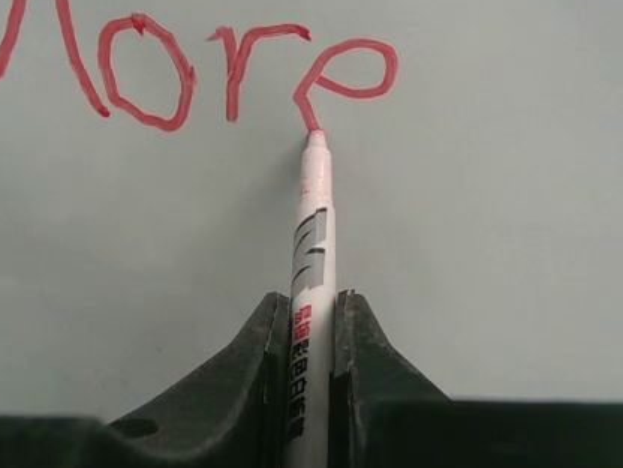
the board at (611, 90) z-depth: 17.3 cm
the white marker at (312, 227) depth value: 15.6 cm
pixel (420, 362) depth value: 25.1 cm
